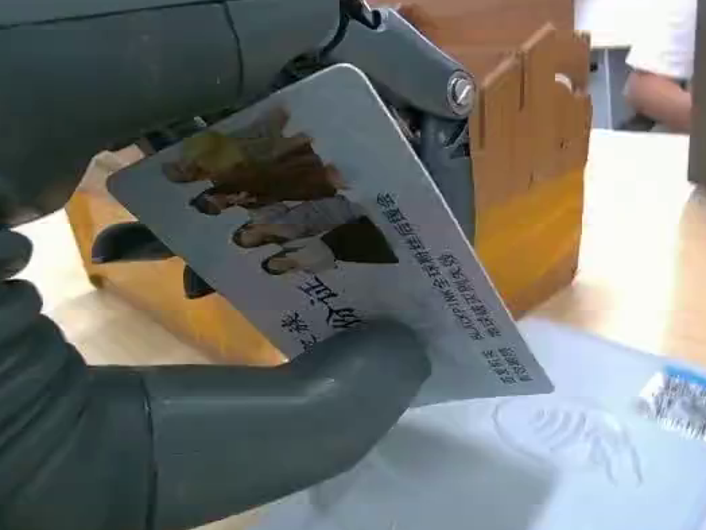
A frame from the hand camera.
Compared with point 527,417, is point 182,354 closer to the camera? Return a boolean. false
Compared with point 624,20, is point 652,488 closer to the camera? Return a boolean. true
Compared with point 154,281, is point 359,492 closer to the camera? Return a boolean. true
